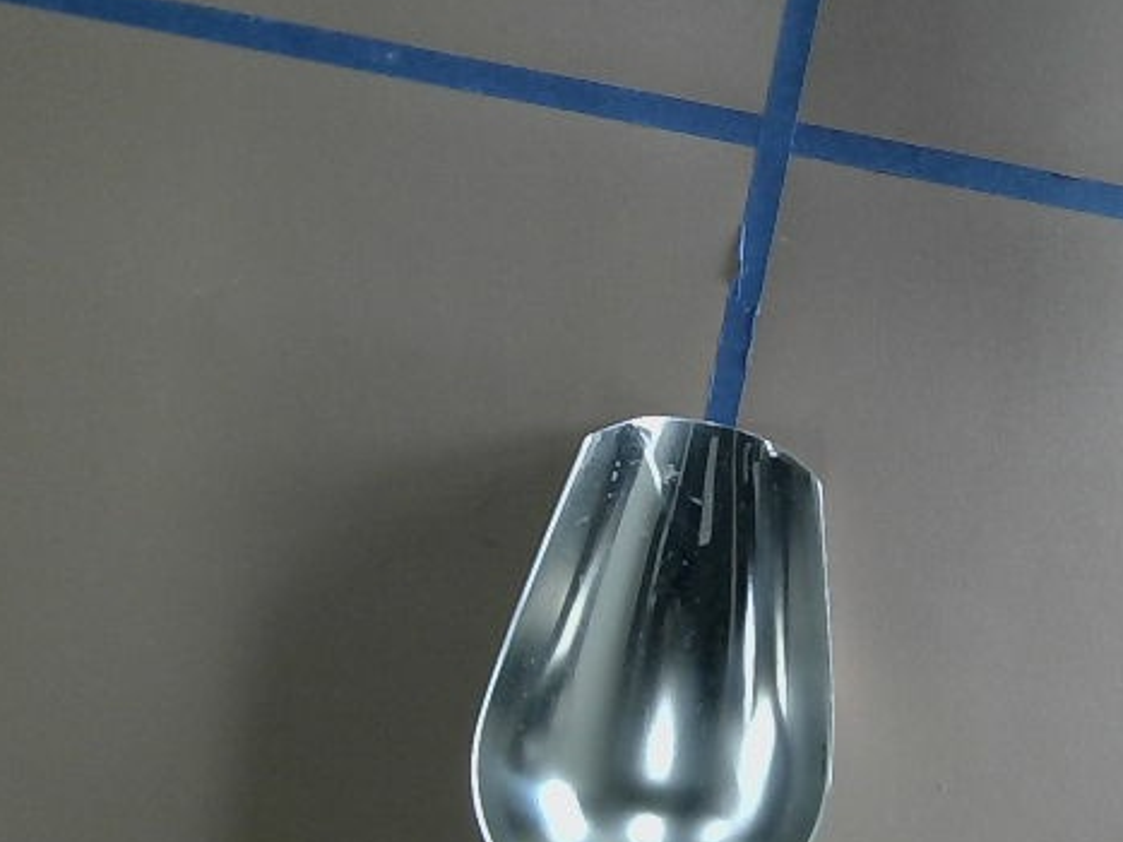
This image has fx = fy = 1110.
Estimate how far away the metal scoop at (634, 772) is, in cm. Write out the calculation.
Real span ≈ 9.8 cm
Opposite edges: (474, 772), (828, 772)
Span in pixels = 828 - 474 = 354 px
Depth = focal length * real span / span in pixels = 1110 * 9.8 / 354 = 30.7 cm
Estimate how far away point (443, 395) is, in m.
0.341
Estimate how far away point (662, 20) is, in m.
0.338
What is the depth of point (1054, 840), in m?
0.350
